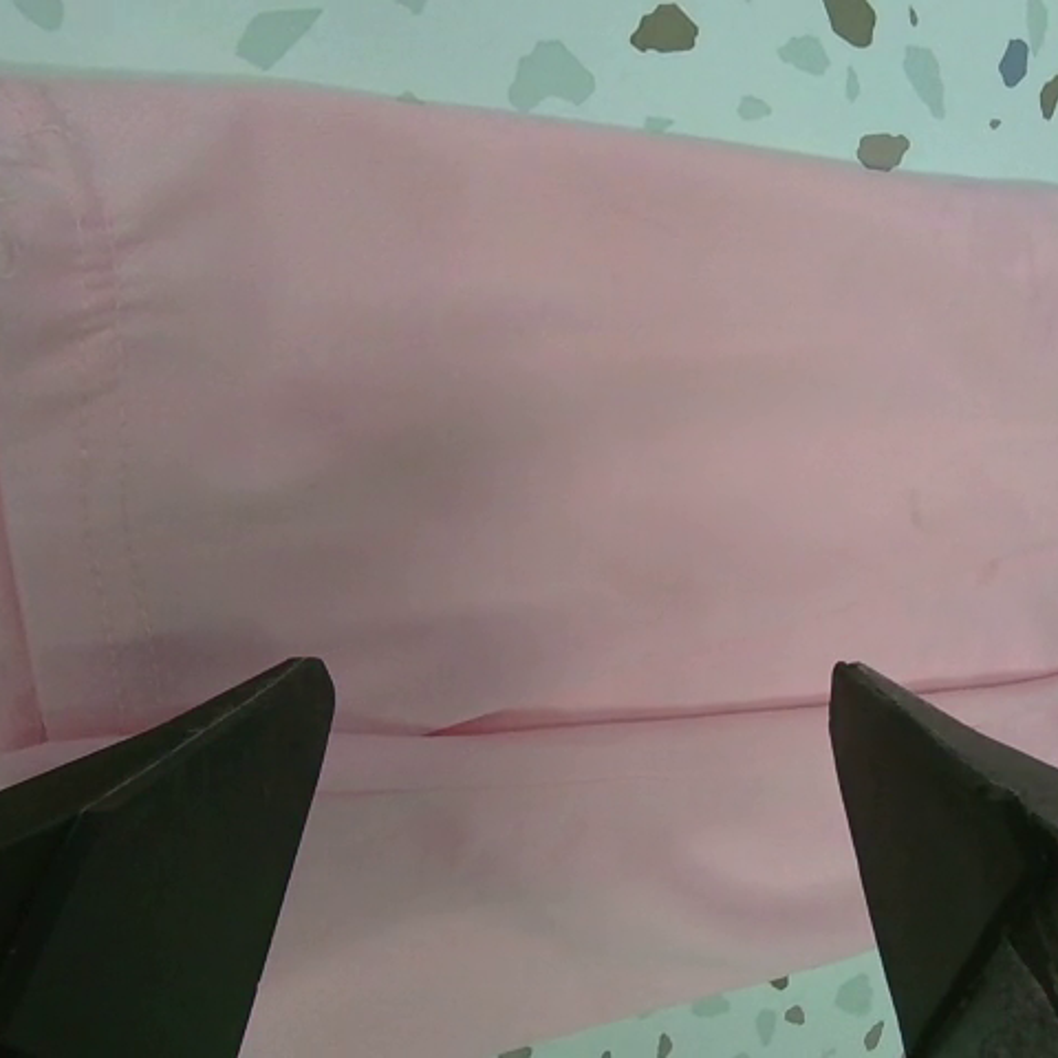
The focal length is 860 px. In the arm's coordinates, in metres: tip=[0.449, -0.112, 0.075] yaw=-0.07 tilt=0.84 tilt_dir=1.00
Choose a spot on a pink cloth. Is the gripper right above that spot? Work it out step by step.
Pink cloth: at (589, 435)
Spot straight below the gripper: (459, 608)
Offset right in the image ≈ 0.034 m
Offset up in the image ≈ 0.040 m
Image right, in the arm's axes = (cos(yaw), sin(yaw)) = (cos(-0.07), sin(-0.07)) = (0.998, -0.070)
Image up, in the arm's axes = (-sin(yaw), cos(yaw)) = (0.070, 0.998)
Move = offset right × image right + offset up × image up = 0.034 × (0.998, -0.070) + 0.040 × (0.070, 0.998) = (0.037, 0.038) m
New position = tip + move = (0.449, -0.112) + (0.037, 0.038) = (0.486, -0.074) m
Length of the move = √(0.037² + 0.038²) = 0.053 m
Lined up (within 0.02 m)? 0.053 ≥ 0.02, so no
